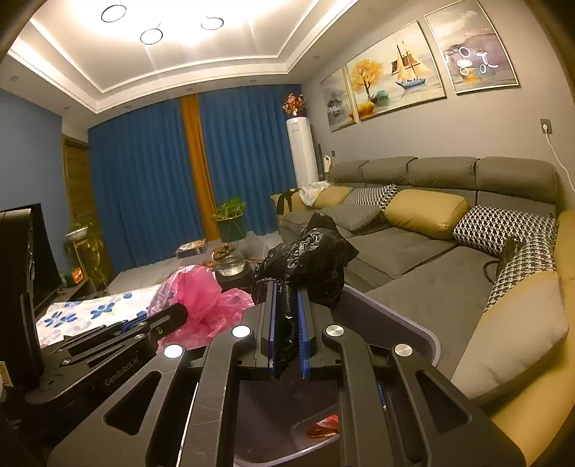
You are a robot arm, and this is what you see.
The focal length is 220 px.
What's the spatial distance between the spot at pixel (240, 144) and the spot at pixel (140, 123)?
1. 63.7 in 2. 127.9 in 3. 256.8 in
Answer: 1
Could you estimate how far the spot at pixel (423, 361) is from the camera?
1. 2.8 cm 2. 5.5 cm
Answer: 2
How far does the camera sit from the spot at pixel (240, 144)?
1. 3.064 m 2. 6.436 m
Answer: 1
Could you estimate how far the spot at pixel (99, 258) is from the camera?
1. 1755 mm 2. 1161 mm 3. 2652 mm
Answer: 1
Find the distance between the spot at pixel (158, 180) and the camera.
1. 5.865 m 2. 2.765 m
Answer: 2
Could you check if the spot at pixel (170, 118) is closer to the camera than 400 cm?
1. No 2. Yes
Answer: 2
